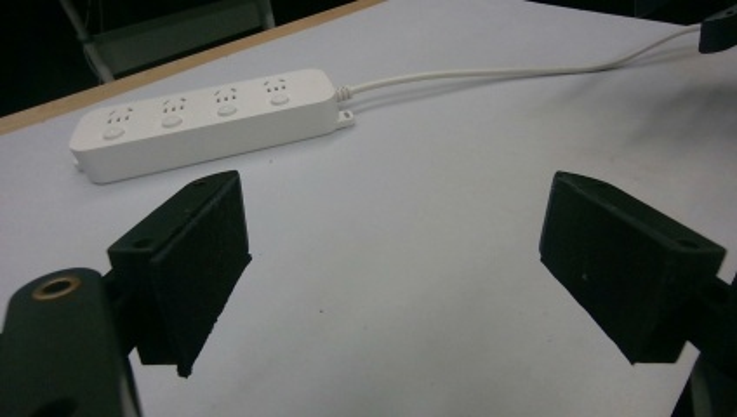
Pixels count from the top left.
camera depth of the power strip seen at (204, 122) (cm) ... 29
